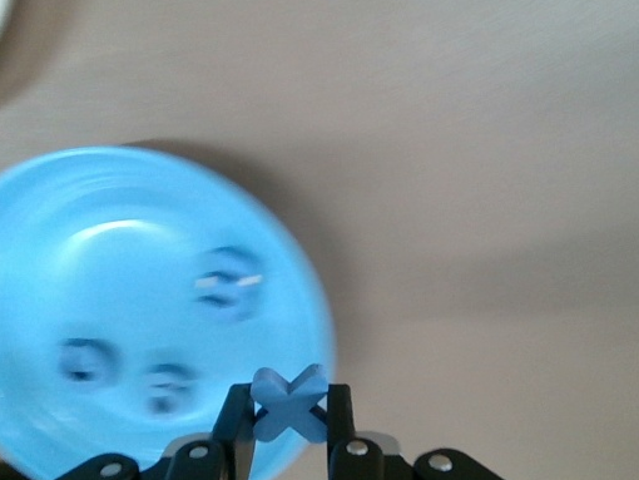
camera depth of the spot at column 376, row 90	22.0 cm
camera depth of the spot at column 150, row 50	22.3 cm
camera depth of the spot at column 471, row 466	10.8 cm
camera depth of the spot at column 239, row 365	25.7 cm
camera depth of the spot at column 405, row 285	24.6 cm
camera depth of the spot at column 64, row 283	25.3 cm
